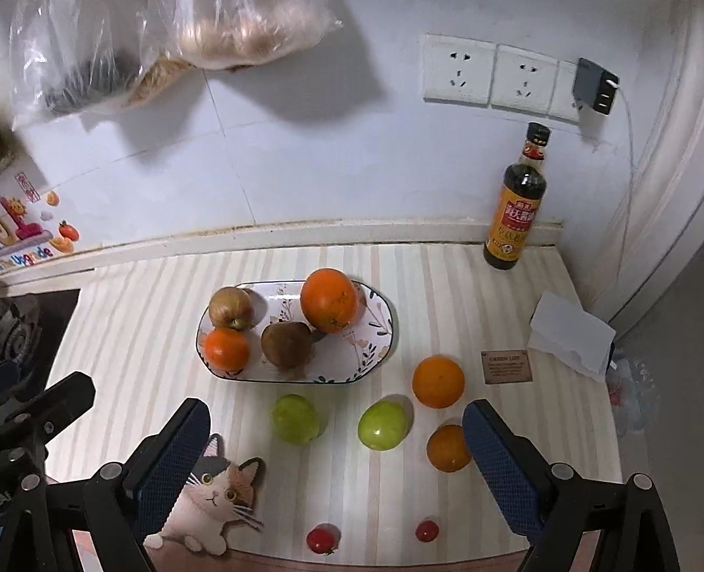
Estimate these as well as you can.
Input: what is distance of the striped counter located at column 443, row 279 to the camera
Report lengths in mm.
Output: 496 millimeters
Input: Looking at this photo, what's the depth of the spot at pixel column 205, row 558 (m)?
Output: 0.263 meters
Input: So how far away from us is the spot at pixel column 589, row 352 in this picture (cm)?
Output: 38.3 centimeters
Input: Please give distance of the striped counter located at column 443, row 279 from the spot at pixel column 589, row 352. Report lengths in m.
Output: 0.259 meters
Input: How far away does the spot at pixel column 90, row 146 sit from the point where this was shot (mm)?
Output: 360 millimeters
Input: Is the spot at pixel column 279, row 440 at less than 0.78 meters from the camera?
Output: Yes
